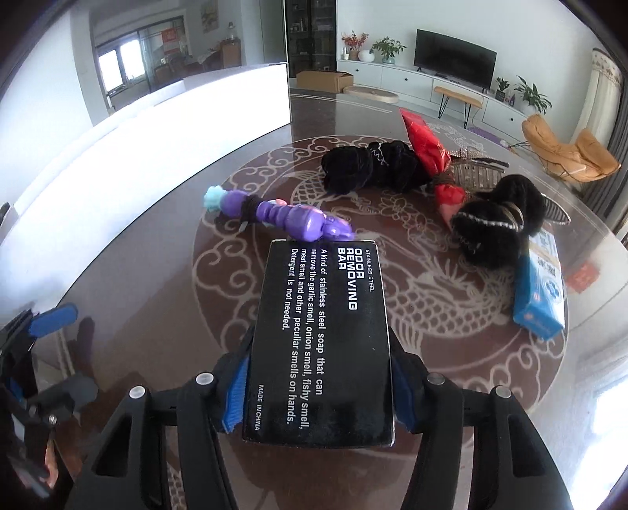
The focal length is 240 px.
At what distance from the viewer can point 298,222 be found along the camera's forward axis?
0.125 meters

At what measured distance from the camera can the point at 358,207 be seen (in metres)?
0.192

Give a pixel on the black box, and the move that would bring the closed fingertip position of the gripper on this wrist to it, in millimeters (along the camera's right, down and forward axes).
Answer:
[322,341], offset (1, -8, -38)

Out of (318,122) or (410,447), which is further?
(318,122)

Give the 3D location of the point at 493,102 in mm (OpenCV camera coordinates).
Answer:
(1659, -1577, 1404)

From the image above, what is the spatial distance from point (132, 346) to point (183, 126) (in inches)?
8.23

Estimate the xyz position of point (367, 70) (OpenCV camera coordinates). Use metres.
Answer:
(0.549, -2.203, 1.961)

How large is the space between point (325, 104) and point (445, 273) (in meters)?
0.397

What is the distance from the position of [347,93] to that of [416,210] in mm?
2560

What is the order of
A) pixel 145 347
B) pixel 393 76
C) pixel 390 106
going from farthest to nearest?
1. pixel 393 76
2. pixel 390 106
3. pixel 145 347

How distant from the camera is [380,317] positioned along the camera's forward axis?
97mm

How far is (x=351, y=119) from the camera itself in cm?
32.2

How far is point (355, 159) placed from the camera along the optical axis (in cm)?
18.2

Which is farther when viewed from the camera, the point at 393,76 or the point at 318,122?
the point at 393,76

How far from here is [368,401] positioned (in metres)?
0.078

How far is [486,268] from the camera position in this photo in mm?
154

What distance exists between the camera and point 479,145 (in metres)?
0.301

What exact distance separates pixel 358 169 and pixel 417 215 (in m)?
0.062
